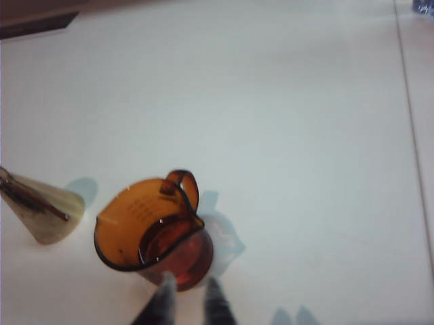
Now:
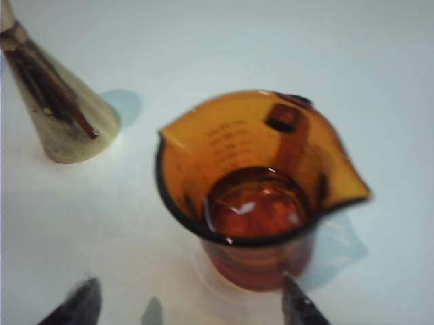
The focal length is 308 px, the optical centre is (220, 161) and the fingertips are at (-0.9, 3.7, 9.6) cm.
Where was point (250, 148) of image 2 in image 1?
[159, 207]
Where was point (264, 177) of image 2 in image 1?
[177, 219]
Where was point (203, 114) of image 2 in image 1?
[122, 199]
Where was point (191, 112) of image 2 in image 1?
[115, 199]
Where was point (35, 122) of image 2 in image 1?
[25, 223]
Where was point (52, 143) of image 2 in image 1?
[39, 232]
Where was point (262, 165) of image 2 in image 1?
[173, 213]
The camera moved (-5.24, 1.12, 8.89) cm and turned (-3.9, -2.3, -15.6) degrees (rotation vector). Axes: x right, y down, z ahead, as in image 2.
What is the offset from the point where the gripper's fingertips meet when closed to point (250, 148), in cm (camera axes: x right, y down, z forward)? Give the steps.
In image 1: (159, 207)
Lens distortion: small
With the camera's turn undone = (159, 207) rotated by (3.9, 2.3, 15.6) degrees = (165, 170)
Parallax in x = 165 − 250 = -85 px
Pixels from centre = 165 − 220 = -55 px
Depth = (focal length × move right − pixels from centre × move ahead) / parallax = (308 × (-5.24) − (-55) × 8.89) / (-85) = (-1613.92 − (-488.95)) / (-85) = -1124.97 / (-85) = 13.2 cm
Right of the camera = (x − centre x) × depth / focal length = (250 − 220) × 13.2 / 308 = 1.3 cm
Down from the camera = (y − centre y) × depth / focal length = (148 − 161) × 13.2 / 308 = -0.6 cm
From the fingertips = (right, down, depth) − fingertips = (1.3, -0.6, 13.2) − (-0.9, 3.7, 9.6) = (2.2, -4.3, 3.6) cm
Would the fingertips close on that exact spot? no
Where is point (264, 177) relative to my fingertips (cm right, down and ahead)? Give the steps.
In image 1: (177, 219)
Lens distortion: small
With the camera's turn undone = (177, 219) rotated by (3.9, 2.3, 15.6) degrees = (179, 186)
Parallax in x = 179 − 264 = -85 px
Pixels from centre = 179 − 220 = -41 px
Depth = (focal length × move right − pixels from centre × move ahead) / parallax = (308 × (-5.24) − (-41) × 8.89) / (-85) = (-1613.92 − (-364.49)) / (-85) = -1249.43 / (-85) = 14.7 cm
Right of the camera = (x − centre x) × depth / focal length = (264 − 220) × 14.7 / 308 = 2.1 cm
Down from the camera = (y − centre y) × depth / focal length = (177 − 161) × 14.7 / 308 = 0.8 cm
From the fingertips = (right, down, depth) − fingertips = (2.1, 0.8, 14.7) − (-0.9, 3.7, 9.6) = (3.0, -2.9, 5.1) cm
Would the fingertips close on that exact spot? no
